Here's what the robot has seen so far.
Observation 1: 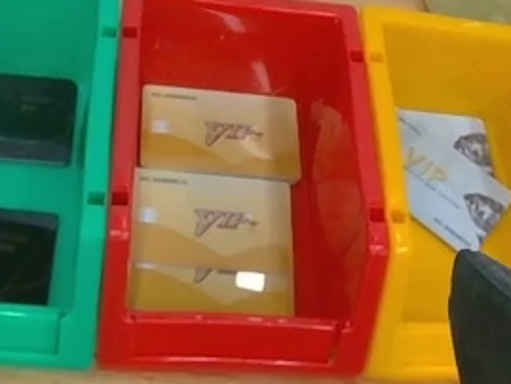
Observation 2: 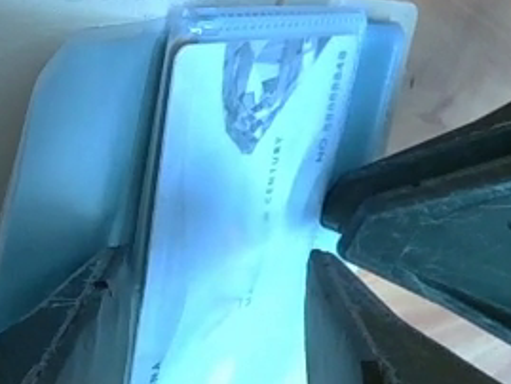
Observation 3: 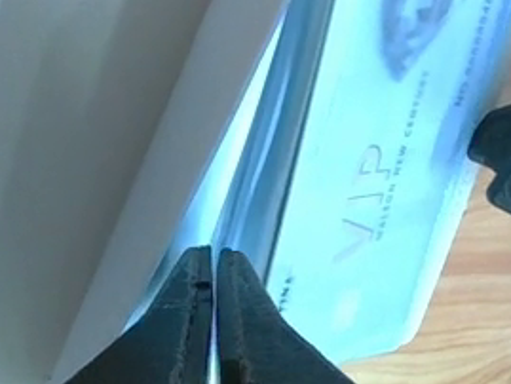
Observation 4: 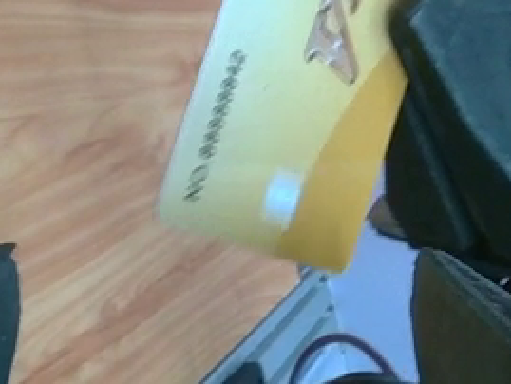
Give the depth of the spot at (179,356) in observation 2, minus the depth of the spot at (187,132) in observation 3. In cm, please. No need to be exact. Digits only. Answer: 3
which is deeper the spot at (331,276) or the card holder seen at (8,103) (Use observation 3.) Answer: spot at (331,276)
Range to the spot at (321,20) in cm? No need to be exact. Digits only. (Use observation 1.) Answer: 42
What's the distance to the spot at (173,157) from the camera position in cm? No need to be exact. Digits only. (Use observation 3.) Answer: 14
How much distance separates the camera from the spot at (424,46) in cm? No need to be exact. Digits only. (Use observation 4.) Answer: 15
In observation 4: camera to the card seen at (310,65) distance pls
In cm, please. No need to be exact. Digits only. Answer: 14
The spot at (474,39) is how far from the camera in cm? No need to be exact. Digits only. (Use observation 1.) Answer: 43
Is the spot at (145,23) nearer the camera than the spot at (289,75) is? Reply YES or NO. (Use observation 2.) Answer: YES
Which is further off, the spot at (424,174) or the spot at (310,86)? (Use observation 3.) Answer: spot at (424,174)
